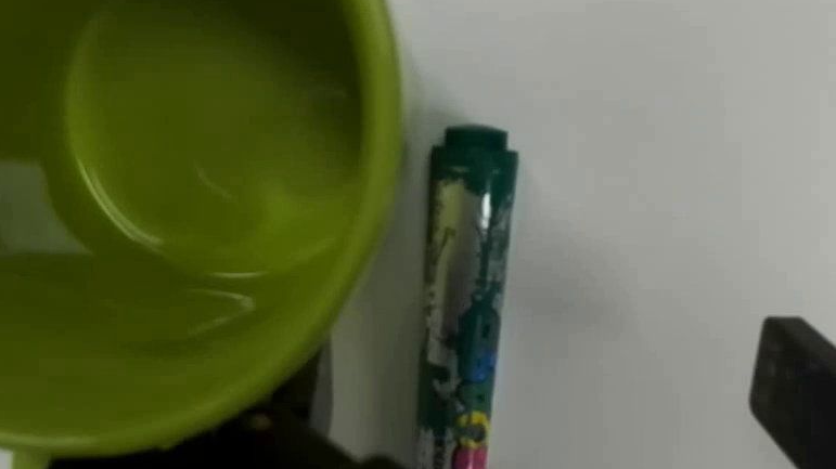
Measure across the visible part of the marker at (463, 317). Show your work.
Real size ≈ 1.7 cm
Endpoints: (424, 314), (500, 321)
Size in the image = √((500 − 424)² + (321 − 314)²) = 76 px
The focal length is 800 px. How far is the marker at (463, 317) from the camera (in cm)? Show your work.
Depth = focal length × real size ÷ size in the image = 800 × 1.7 ÷ 76 = 17.9 cm
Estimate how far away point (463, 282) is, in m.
0.175
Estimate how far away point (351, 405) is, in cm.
19.8
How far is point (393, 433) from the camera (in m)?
0.199
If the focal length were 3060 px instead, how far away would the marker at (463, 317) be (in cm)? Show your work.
Depth = focal length × real size ÷ size in the image = 3060 × 1.7 ÷ 76 = 68.4 cm
